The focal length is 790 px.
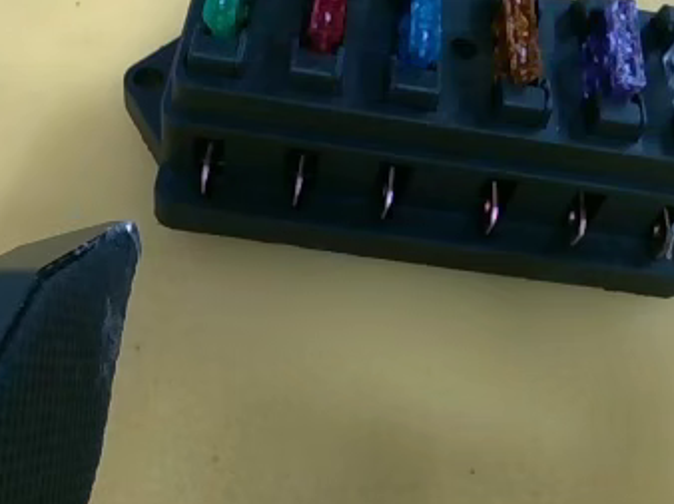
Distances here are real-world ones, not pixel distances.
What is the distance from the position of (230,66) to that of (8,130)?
5.5cm

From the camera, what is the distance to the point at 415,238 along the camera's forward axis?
0.454 feet

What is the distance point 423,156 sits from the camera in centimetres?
13.1

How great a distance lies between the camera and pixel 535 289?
0.481 ft

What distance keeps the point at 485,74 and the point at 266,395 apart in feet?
0.214

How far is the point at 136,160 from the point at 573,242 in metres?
0.083

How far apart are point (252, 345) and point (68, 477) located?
5.8 centimetres

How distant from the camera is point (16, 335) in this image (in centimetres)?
6.7

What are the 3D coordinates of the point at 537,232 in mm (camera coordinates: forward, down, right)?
(141, -4, 36)

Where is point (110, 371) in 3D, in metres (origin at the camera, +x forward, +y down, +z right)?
(0.091, 0.014, -0.026)

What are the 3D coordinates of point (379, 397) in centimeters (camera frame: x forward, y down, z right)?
(13.2, 2.4, 0.7)

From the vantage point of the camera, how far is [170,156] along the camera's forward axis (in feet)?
0.442

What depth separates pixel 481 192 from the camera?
0.136 m

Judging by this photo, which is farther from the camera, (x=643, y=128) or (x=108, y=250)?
(x=643, y=128)

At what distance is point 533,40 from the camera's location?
0.132 m

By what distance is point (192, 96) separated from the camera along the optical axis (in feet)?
0.412

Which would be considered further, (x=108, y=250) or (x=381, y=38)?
(x=381, y=38)

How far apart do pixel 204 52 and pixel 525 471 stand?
0.272 feet

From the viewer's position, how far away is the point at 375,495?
0.122 meters

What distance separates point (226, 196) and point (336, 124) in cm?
2.4

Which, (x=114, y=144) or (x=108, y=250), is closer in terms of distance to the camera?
(x=108, y=250)
